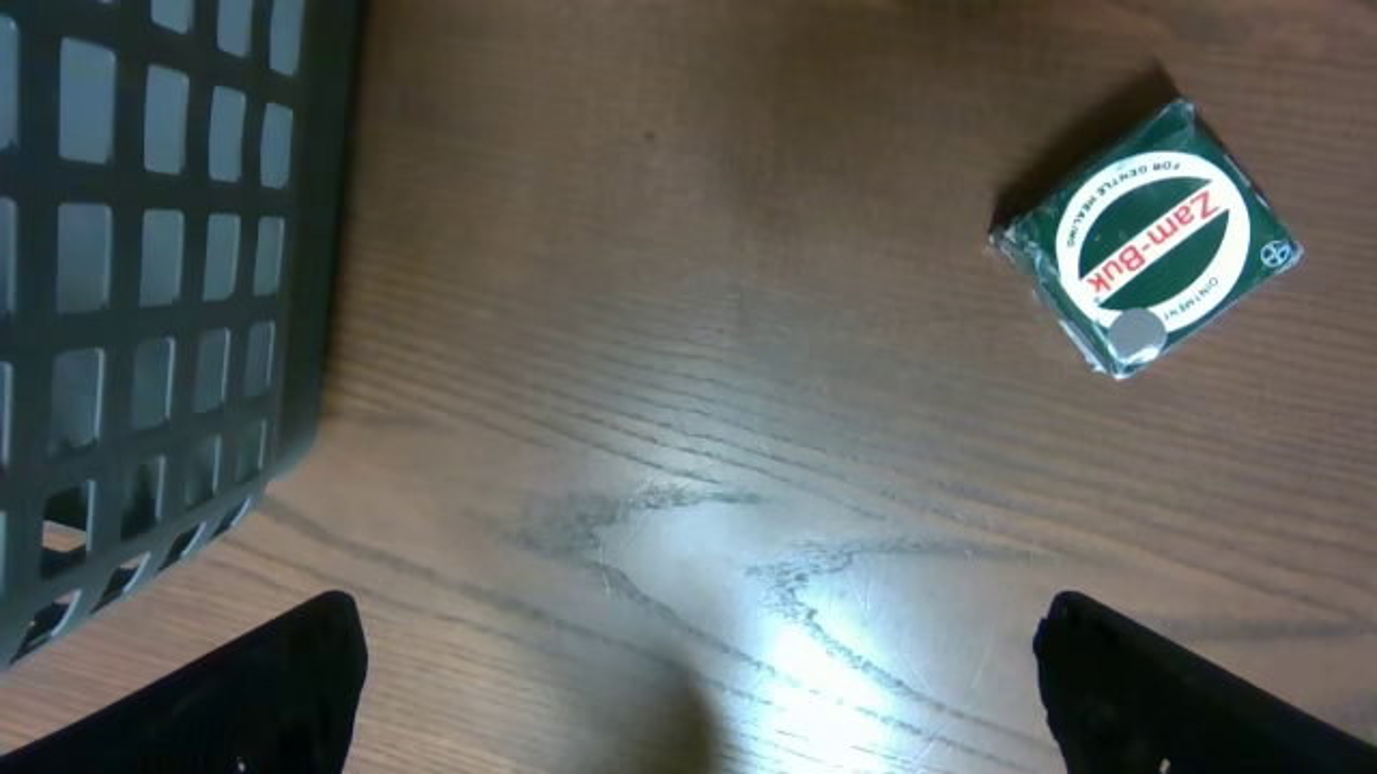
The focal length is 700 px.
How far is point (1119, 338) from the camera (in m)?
0.220
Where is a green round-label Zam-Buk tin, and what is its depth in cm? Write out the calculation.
Position in the image: (1154, 237)
Edge pixels: (1089, 163), (1205, 323)
Apparent span = sqrt((1205 - 1089)^2 + (323 - 163)^2) = 198 px
True span ≈ 6.2 cm
Depth = focal length * true span / apparent span = 700 * 6.2 / 198 = 21.9 cm
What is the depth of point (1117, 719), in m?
0.078
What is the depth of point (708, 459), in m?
0.276
